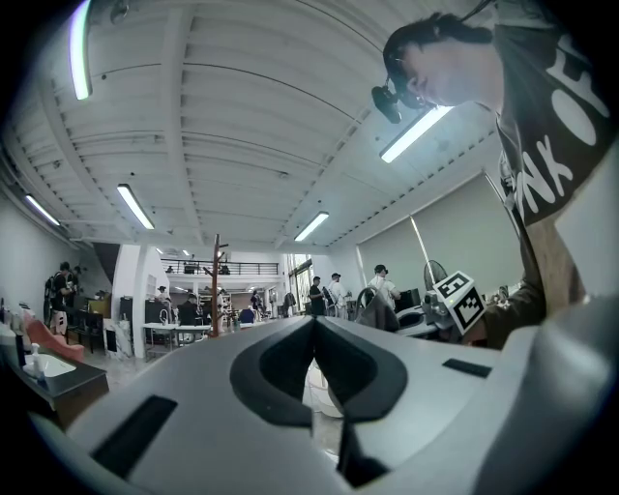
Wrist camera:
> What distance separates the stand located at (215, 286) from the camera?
Close to 0.85 m.
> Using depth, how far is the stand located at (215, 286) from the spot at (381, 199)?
Roughly 3.17 m in a straight line.
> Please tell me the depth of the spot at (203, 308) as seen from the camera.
About 4.63 m from the camera.
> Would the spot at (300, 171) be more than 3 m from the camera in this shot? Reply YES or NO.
NO
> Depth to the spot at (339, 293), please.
Somewhere near 3.42 m.
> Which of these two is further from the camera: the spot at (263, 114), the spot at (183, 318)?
It's the spot at (183, 318).
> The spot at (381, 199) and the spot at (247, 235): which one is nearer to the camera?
The spot at (381, 199) is the nearer one.
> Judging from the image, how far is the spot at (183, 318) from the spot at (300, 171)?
Estimated: 4.25 m.
